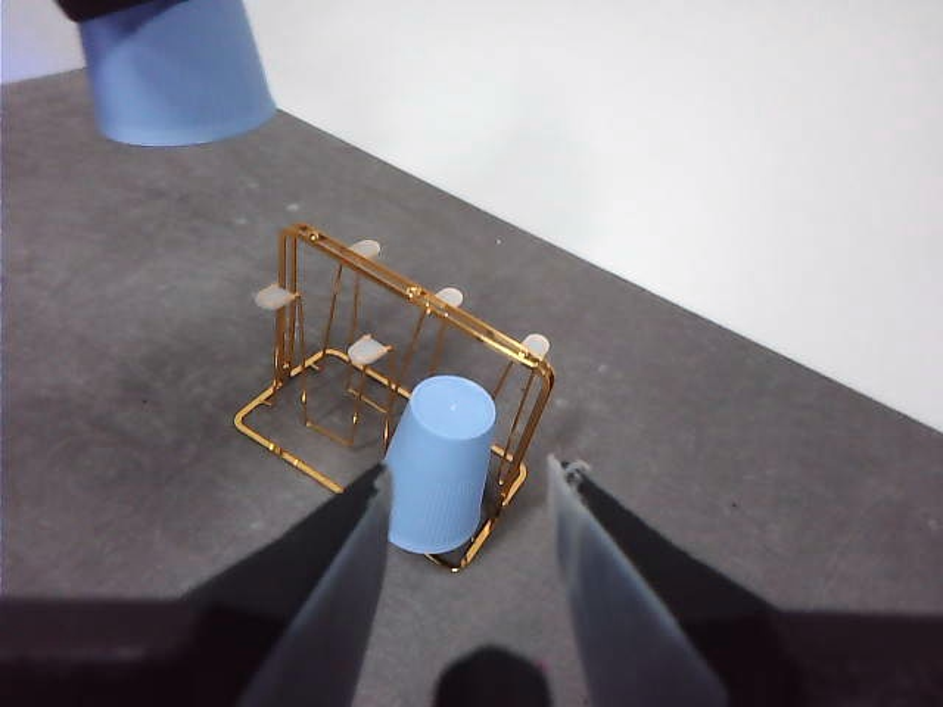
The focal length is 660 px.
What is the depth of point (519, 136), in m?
0.830
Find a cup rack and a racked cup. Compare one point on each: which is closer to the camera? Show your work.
Cup rack: at (318, 385), depth ≈ 59.9 cm
Racked cup: at (438, 464), depth ≈ 41.0 cm
Compare the depths: 41.0 < 59.9
Closer: racked cup
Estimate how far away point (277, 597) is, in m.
0.080
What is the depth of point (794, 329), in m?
0.795
